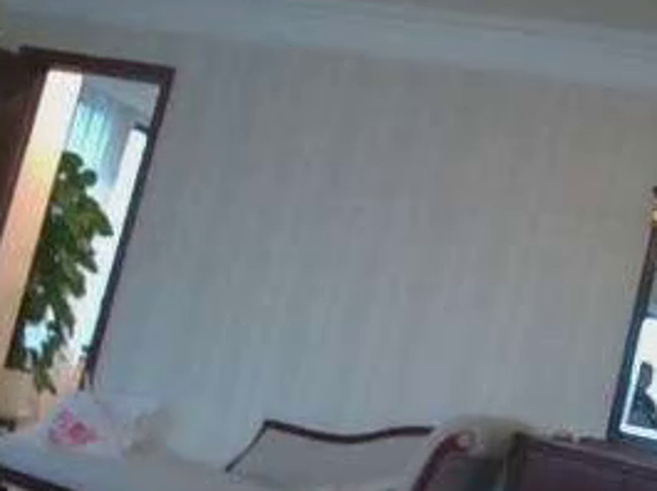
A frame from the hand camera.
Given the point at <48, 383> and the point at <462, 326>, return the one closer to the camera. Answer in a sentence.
The closer one is the point at <462, 326>.
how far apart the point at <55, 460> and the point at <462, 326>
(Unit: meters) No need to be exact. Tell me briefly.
Straight line: 1.6 meters.
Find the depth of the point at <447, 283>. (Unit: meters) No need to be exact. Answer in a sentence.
I'd estimate 3.9 meters.
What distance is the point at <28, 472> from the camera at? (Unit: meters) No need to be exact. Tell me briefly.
3.7 meters, roughly.
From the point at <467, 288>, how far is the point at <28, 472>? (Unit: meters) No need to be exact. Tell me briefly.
About 1.8 meters apart.
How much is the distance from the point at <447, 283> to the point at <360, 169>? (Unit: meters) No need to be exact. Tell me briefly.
Approximately 0.6 meters.
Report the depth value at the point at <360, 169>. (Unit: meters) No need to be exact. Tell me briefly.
Looks like 4.2 meters.
